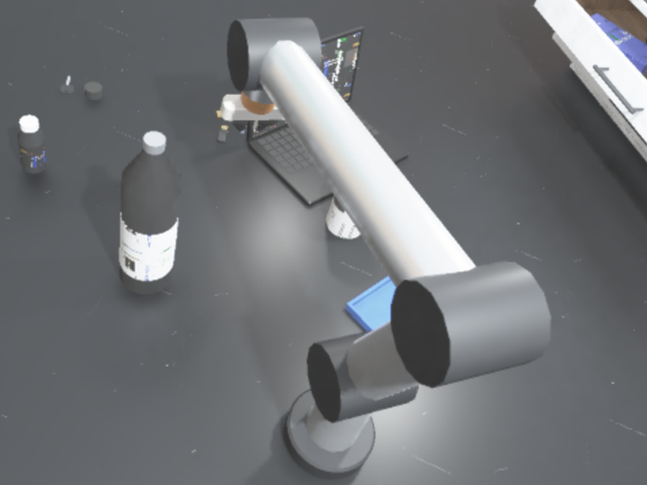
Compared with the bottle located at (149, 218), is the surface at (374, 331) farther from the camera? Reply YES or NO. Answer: NO.
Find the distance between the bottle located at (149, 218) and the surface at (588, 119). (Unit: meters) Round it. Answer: About 1.2 m.
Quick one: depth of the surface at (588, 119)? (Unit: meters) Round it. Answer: About 1.8 m.
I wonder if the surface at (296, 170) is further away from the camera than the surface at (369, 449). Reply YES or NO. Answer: YES.
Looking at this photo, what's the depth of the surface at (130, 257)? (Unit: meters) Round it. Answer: About 1.1 m.
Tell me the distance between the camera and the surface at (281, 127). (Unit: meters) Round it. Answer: About 1.5 m.
